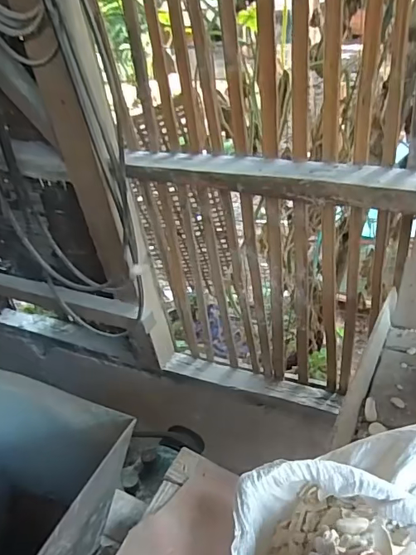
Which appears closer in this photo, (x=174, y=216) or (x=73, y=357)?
(x=174, y=216)

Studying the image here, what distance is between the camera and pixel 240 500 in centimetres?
50.2

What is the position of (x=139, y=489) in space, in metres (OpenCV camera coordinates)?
(-0.106, 0.334, 0.701)

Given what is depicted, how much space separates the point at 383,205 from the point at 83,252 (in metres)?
0.880

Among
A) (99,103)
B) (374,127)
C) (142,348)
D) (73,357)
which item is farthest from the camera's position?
(73,357)

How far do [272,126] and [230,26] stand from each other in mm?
174

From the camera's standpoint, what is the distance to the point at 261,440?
131.5 cm

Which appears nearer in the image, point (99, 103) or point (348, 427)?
point (348, 427)

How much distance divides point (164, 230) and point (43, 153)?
1.068 feet

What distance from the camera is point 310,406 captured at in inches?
48.20

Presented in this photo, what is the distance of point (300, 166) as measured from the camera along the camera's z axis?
918mm

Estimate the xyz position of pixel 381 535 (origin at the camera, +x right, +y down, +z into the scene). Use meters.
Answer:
(0.175, 0.262, 0.414)

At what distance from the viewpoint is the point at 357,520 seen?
45.3 centimetres

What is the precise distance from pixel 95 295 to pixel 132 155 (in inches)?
15.81

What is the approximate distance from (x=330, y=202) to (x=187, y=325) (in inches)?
25.21

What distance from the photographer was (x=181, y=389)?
1.458m

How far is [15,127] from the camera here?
1.263 m

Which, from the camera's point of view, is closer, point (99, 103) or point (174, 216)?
point (99, 103)

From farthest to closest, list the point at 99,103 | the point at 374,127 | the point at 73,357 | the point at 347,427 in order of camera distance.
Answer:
the point at 73,357 > the point at 99,103 > the point at 374,127 > the point at 347,427

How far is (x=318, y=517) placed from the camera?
0.514m

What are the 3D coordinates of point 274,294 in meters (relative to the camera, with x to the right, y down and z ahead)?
(0.170, 0.049, 1.150)

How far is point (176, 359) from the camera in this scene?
1.435 m

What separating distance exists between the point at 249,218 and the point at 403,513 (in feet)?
2.419
